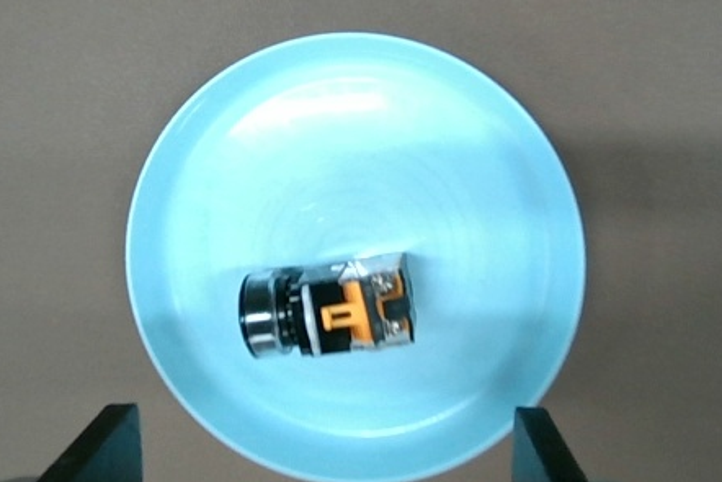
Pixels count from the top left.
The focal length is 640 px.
Input: Which direction along each gripper axis, and how far, to get the fingertips on the round pale-blue plate near <492, 131> in inches?
Output: Right by 2.4 in, then up by 3.3 in, then forward by 3.7 in
Input: Is the gripper going to be short of the tiny black orange-centred switch near <329, 311> even after moving 1.4 in in the direction it points? Reply YES or NO.
Output: YES
Input: In this wrist-cam shot, should you move up or down to point straight at the tiny black orange-centred switch near <329, 311>?
Output: Up
